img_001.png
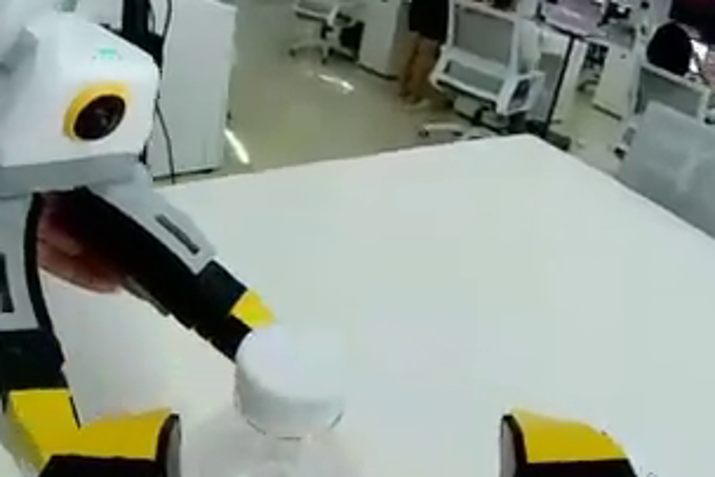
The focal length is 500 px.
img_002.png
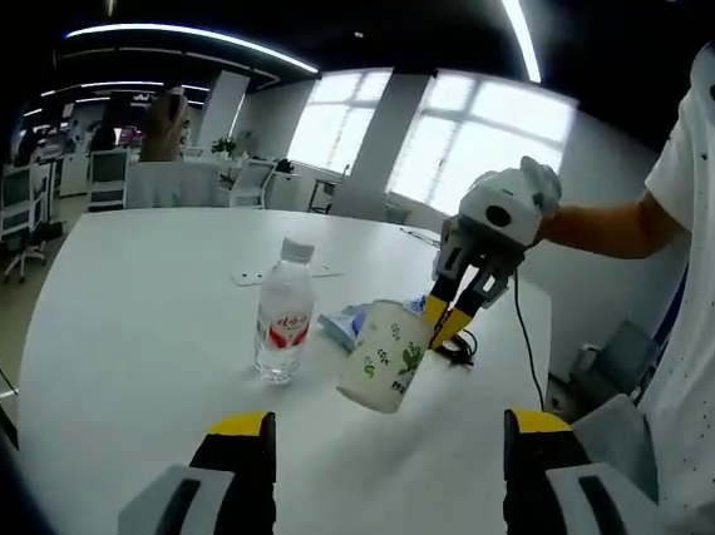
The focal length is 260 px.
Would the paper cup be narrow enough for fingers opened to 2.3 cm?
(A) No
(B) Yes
A
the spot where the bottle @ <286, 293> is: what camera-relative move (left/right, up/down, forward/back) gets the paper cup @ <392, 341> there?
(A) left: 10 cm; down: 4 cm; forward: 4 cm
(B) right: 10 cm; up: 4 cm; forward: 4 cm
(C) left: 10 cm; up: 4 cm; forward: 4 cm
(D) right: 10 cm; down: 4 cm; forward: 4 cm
C
